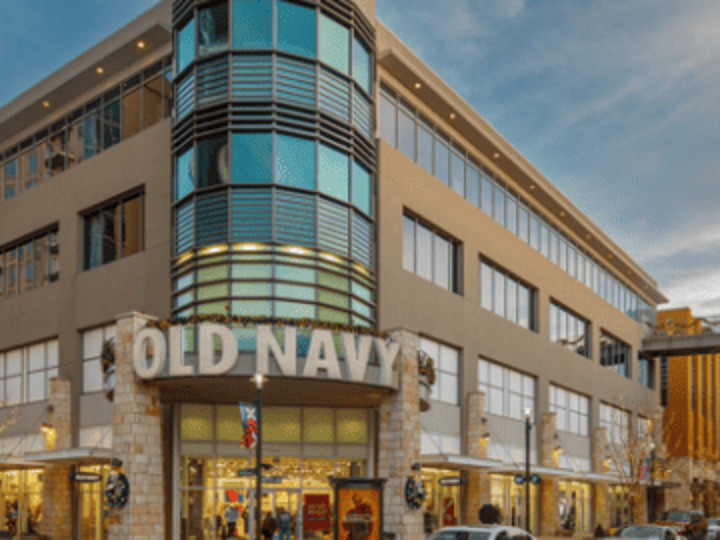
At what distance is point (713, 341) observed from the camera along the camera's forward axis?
59.1 meters

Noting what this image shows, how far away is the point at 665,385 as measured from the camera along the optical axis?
70282 mm

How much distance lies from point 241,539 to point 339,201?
11792 mm

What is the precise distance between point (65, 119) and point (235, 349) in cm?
1821

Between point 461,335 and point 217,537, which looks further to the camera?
point 461,335

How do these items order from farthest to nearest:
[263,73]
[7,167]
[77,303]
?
[7,167]
[77,303]
[263,73]

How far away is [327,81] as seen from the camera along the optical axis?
32632 mm

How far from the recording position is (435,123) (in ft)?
134

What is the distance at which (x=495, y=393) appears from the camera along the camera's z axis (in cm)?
4371

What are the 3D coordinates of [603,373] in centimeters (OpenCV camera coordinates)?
(1475, 625, 5771)

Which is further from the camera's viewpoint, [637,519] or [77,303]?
[637,519]

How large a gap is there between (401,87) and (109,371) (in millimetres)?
15604

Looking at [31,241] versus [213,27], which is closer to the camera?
[213,27]

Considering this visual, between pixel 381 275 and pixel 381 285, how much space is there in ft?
1.18

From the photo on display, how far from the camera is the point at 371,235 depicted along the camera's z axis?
113 feet

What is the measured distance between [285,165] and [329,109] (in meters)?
2.65

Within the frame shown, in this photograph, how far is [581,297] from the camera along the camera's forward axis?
5612cm

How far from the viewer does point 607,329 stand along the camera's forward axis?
59862 millimetres

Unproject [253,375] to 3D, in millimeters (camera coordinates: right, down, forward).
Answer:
(-3059, 3027, 28189)

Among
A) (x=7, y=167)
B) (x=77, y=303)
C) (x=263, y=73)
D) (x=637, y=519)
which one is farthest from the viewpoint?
(x=637, y=519)

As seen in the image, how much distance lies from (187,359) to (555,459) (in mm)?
24604

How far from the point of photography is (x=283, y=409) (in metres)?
33.8

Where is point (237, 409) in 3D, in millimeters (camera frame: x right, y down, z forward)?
(-4180, 4760, 33513)
